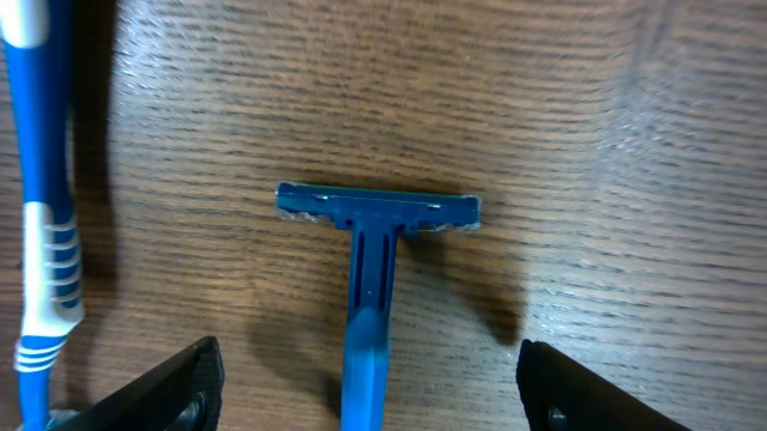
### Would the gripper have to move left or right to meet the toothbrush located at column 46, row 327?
left

